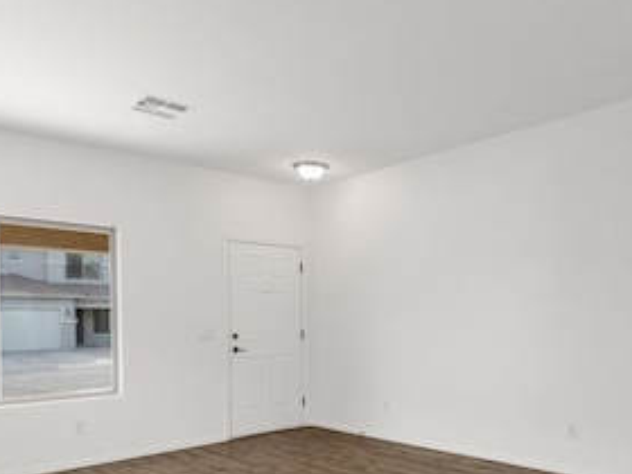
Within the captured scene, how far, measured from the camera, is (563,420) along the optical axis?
4.21 meters

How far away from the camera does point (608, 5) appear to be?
294 centimetres

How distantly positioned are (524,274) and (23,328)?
4.32m

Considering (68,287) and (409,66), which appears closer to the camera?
(409,66)

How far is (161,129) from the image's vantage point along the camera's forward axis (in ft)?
16.6

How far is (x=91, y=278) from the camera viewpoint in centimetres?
561

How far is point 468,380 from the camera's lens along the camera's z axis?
4997 mm

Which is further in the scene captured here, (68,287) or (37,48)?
(68,287)

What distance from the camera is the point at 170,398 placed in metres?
5.68

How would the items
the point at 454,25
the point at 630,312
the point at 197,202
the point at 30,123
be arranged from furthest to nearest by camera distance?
the point at 197,202 → the point at 30,123 → the point at 630,312 → the point at 454,25

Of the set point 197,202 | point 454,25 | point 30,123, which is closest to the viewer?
point 454,25

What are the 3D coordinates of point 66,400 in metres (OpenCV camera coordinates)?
(-2.12, 1.47, 5.18)

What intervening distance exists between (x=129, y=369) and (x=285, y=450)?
5.38 feet

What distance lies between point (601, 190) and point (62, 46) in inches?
145

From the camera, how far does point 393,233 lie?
5971 millimetres

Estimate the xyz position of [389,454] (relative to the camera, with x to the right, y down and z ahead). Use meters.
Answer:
(0.71, 2.06, 5.04)

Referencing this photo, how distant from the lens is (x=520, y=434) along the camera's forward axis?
4.49 meters

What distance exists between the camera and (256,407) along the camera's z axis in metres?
6.26

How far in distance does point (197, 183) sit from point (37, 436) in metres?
2.75

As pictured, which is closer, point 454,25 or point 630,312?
point 454,25

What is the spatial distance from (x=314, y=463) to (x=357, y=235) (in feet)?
8.48

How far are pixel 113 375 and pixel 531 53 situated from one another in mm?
4466

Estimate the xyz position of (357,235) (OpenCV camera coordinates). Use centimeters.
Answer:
(52, 3, 640)
